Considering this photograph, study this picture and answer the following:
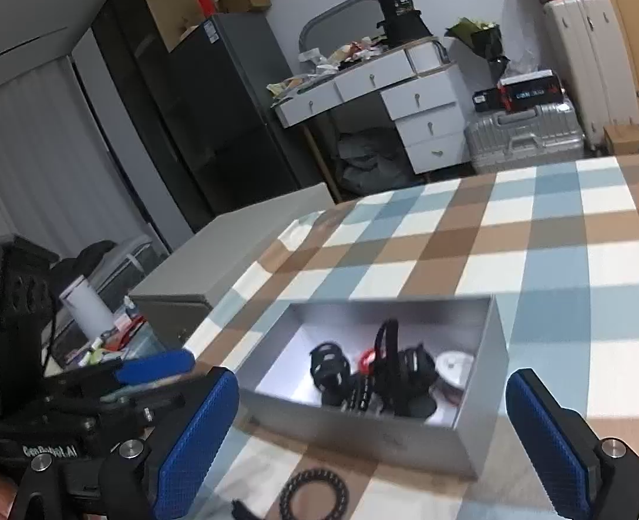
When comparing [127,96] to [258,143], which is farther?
[127,96]

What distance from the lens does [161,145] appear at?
2564mm

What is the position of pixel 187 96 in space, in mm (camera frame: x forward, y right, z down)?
(2096, -898, -1054)

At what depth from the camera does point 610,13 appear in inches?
32.30

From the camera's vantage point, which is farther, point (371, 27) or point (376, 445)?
point (371, 27)

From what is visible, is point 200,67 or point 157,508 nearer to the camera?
point 157,508

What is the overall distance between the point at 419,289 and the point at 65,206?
3.446m

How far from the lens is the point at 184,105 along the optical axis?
7.307 feet

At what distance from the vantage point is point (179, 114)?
229.9 centimetres

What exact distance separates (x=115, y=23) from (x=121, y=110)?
75.4cm

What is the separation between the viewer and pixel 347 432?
0.199 metres

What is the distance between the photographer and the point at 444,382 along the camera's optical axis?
0.216 metres

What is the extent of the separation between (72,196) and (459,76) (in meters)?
3.239

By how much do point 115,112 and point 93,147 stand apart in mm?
549

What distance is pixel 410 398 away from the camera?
22.9 centimetres

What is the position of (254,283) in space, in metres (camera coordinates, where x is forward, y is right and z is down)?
(0.563, -0.102, 0.036)

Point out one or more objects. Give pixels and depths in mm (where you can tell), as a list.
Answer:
- black beaded bracelet (315, 499)
- checked tablecloth (628, 273): 220 mm

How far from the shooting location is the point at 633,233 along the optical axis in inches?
9.82
